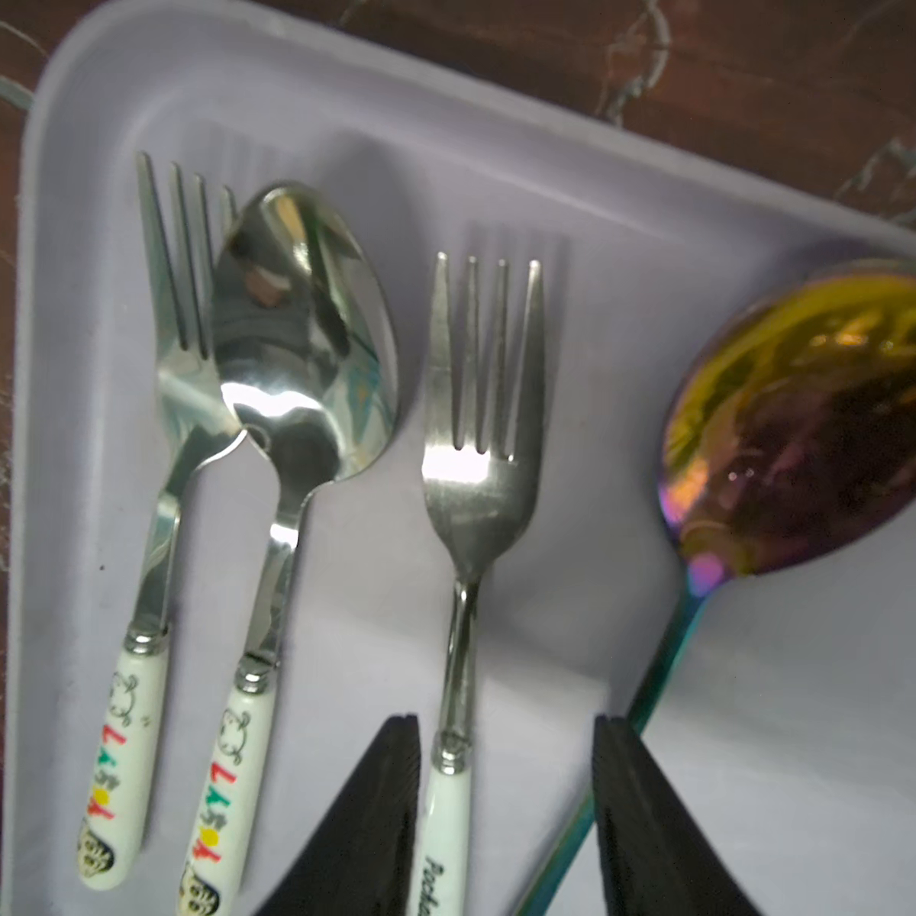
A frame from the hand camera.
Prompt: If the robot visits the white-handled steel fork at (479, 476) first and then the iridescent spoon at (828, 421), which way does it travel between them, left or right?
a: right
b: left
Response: a

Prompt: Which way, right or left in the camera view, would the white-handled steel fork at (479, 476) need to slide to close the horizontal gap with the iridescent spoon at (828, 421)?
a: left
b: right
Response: b

